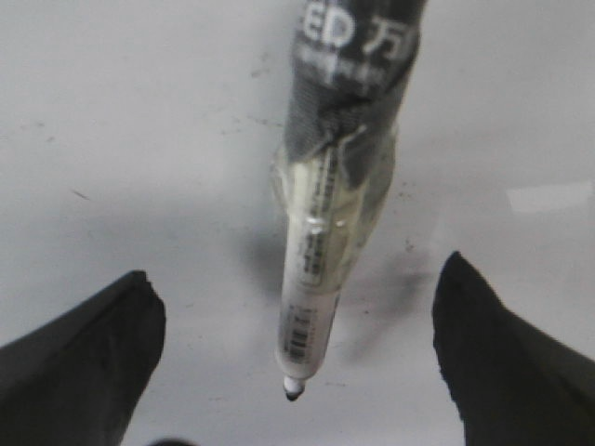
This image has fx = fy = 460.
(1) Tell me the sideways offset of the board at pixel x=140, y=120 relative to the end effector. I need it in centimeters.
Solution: 3.7 left
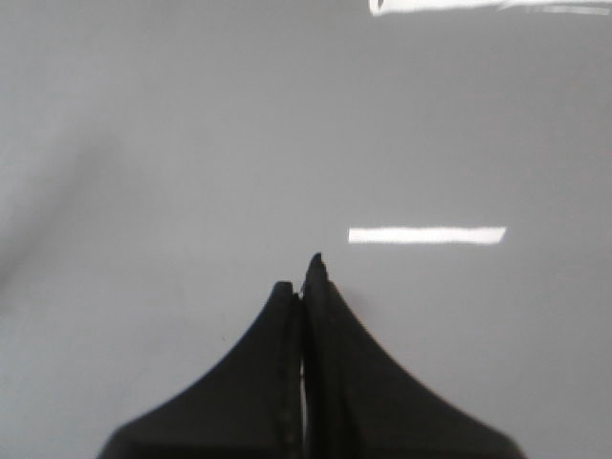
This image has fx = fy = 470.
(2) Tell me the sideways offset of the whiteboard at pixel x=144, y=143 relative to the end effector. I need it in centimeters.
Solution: 14.8 left
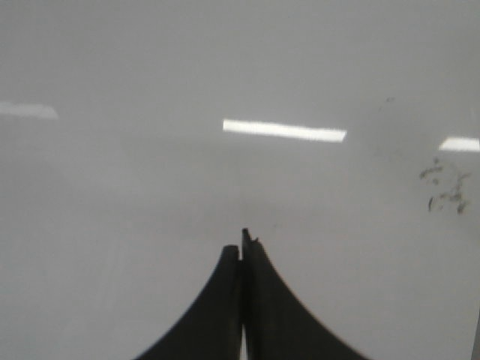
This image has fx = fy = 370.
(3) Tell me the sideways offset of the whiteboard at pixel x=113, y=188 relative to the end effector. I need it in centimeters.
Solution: 13.2 left
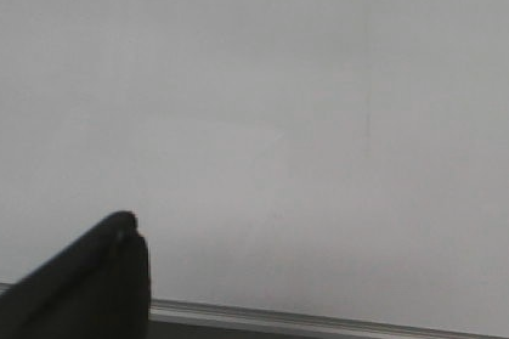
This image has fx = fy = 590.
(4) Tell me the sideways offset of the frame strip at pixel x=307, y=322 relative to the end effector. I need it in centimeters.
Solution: 1.6 left
